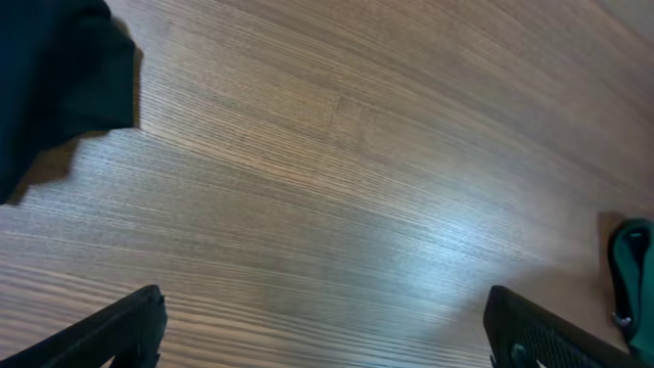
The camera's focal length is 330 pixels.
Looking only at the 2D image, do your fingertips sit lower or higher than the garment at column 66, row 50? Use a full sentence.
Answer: In the 2D image, the fingertips appear lower than the garment at column 66, row 50.
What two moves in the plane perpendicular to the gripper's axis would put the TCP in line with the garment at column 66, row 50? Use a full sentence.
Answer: To aim the arm at the garment at column 66, row 50, jog it 6.7 inches left and 2.2 inches up.
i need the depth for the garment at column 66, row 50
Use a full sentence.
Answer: The garment at column 66, row 50 has a depth from the camera of 8.5 inches.
